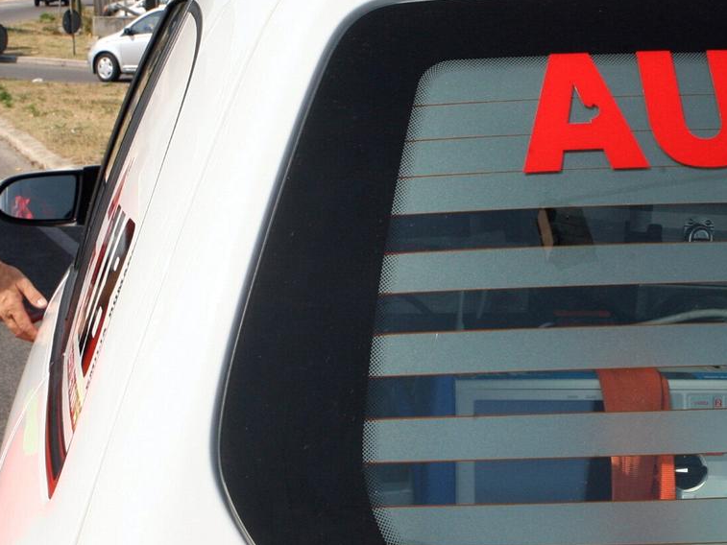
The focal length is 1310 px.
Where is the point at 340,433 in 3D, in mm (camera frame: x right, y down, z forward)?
(-24, 169, 1373)

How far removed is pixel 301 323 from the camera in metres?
1.37

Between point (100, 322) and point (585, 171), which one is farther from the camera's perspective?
point (100, 322)

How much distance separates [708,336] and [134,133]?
1.11 m

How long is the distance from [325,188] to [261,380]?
0.70 feet

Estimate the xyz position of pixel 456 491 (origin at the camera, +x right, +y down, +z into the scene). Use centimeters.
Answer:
(10, 24, 141)

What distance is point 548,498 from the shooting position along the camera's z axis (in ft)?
4.66

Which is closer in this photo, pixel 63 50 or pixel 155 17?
pixel 155 17

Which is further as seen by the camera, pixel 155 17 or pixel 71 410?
pixel 155 17

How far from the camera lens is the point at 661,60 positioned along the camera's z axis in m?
1.46

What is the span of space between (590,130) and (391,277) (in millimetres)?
276

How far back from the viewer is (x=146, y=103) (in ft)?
7.29

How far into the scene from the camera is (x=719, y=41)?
57.9 inches

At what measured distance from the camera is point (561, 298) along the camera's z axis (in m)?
1.45

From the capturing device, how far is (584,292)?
1451mm

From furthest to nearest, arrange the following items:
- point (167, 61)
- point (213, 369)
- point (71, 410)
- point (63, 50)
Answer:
point (63, 50) > point (167, 61) > point (71, 410) > point (213, 369)

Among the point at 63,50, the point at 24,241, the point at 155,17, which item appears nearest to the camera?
the point at 24,241

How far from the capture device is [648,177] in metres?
1.45

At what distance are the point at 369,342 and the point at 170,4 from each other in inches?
49.0

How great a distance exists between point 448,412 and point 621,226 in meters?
0.28

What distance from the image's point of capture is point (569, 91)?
1448 mm

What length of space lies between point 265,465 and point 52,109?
17.9 m

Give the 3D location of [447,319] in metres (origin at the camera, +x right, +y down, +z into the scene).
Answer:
(0.09, 0.05, 1.43)
